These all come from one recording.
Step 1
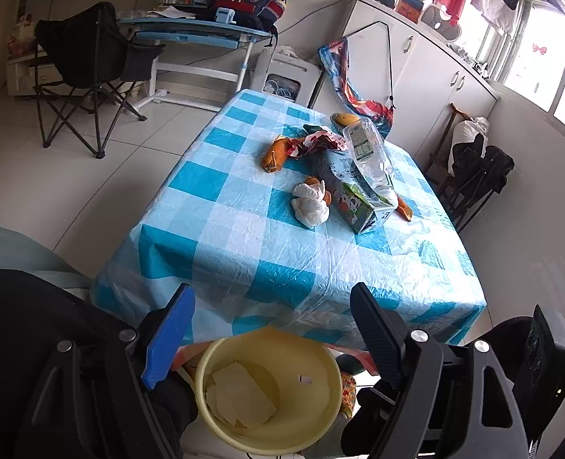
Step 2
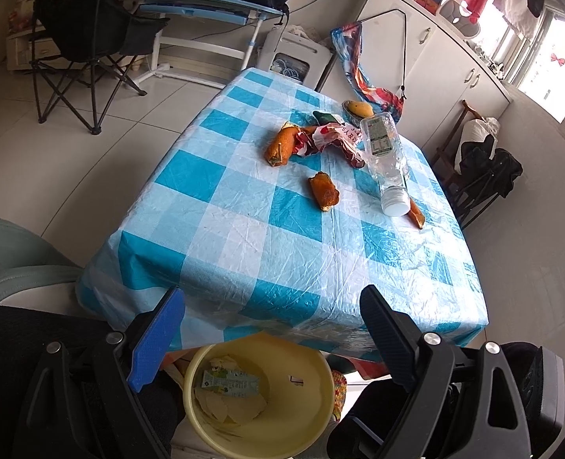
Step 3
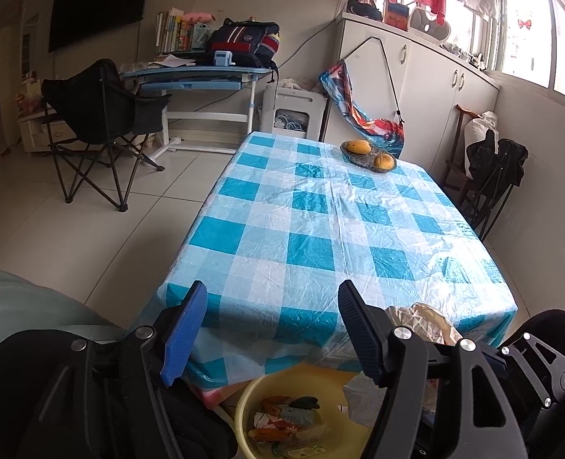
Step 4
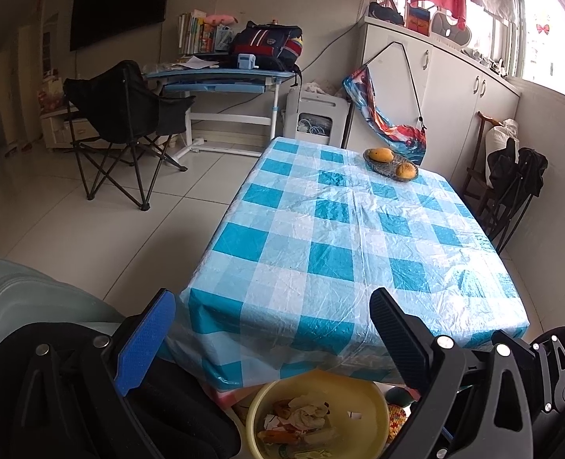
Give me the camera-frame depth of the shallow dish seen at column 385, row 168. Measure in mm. Approximately 517 mm
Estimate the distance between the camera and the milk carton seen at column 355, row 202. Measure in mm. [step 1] Approximately 276 mm
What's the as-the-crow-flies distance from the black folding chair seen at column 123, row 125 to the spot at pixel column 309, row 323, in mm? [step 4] Approximately 978 mm
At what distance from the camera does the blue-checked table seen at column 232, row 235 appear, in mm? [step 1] Approximately 221 mm
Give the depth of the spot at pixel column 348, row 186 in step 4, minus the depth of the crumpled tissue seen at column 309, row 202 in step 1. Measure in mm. 179 mm
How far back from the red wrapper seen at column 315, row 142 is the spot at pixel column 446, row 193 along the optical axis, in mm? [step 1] Approximately 908 mm
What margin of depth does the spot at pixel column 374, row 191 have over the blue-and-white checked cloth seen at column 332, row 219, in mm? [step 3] Approximately 96 mm
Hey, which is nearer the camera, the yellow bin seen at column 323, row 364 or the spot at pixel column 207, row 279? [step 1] The spot at pixel column 207, row 279
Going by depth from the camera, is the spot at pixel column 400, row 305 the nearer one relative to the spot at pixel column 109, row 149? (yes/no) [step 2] Yes
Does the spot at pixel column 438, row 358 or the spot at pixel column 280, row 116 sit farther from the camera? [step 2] The spot at pixel column 280, row 116
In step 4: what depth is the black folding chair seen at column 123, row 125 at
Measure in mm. Approximately 745 mm
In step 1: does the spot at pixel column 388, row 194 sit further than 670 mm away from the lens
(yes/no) No
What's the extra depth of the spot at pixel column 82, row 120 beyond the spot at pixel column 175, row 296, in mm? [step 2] Approximately 558 mm
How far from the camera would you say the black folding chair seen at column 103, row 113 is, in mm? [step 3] Approximately 644 mm
